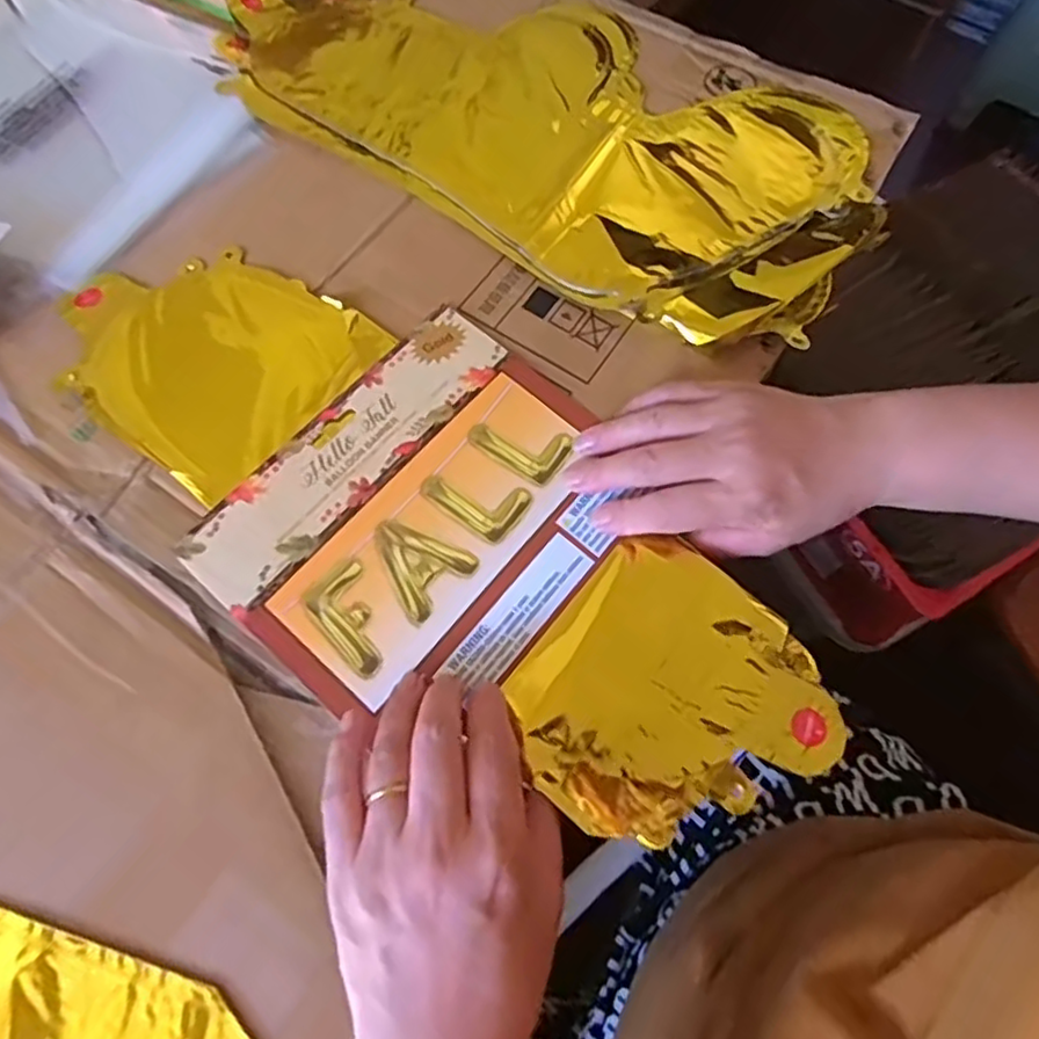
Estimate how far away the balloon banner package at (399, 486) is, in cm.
36.9
